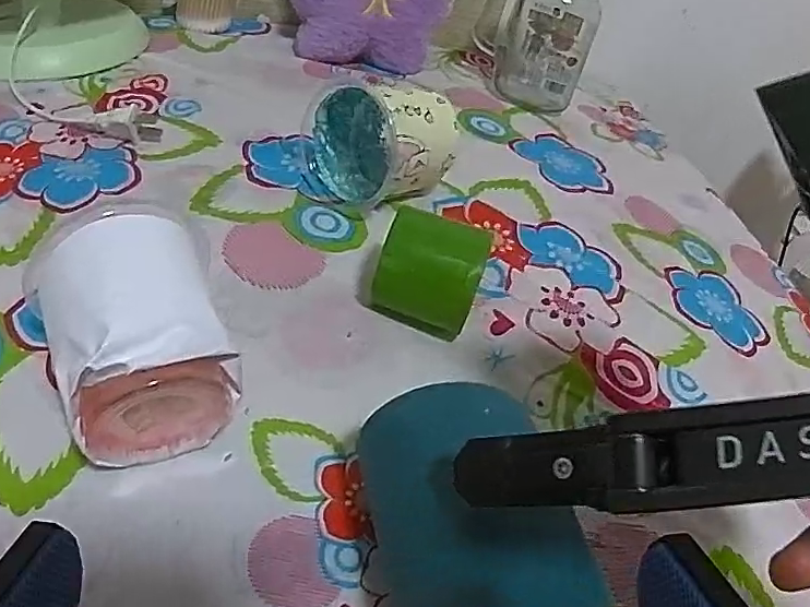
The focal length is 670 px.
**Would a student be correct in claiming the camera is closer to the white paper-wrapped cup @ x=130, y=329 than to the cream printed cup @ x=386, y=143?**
yes

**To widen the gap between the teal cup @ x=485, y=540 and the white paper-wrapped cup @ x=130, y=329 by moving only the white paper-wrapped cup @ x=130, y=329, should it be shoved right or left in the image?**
left

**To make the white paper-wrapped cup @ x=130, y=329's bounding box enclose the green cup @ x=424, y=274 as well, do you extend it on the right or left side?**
right

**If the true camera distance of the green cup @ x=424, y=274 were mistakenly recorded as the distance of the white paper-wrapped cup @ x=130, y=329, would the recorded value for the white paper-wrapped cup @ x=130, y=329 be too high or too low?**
too high

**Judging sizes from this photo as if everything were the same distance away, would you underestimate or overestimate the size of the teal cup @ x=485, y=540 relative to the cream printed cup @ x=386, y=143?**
overestimate

